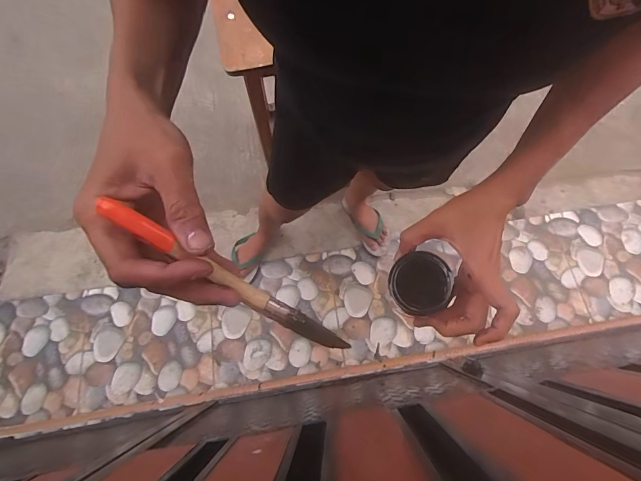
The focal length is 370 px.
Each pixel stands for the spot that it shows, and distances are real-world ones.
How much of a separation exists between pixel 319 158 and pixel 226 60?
0.835 ft

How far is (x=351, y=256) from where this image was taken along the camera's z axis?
130.0 centimetres

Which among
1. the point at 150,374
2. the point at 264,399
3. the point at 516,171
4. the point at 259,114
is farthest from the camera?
the point at 150,374

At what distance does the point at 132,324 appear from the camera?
1278 mm

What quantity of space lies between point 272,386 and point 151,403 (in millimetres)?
363

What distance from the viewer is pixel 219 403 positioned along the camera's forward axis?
1.093 metres

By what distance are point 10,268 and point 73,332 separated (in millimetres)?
368

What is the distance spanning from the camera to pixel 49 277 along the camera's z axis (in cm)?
138.0

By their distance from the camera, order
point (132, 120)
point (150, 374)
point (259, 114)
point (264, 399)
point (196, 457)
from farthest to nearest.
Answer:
point (150, 374) → point (264, 399) → point (259, 114) → point (196, 457) → point (132, 120)

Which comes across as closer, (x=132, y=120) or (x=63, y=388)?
(x=132, y=120)

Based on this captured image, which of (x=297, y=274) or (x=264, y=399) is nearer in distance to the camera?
(x=264, y=399)

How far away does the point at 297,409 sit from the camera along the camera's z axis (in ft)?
3.451

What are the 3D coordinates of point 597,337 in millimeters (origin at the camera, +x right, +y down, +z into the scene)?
(882, 307, 1121)

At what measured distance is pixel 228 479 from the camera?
0.481 meters

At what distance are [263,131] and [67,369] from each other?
0.988m

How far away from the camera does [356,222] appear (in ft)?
4.272

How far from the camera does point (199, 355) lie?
121.7 cm

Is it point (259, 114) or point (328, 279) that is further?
point (328, 279)

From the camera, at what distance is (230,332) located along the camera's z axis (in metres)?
1.241

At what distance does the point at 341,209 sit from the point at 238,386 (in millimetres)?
673

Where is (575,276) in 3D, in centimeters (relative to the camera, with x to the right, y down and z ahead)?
(86.3, 12.3, 119.9)

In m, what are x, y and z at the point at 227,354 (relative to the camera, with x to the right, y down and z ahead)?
(-0.289, 0.360, 1.212)

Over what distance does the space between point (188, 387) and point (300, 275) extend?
0.480 metres
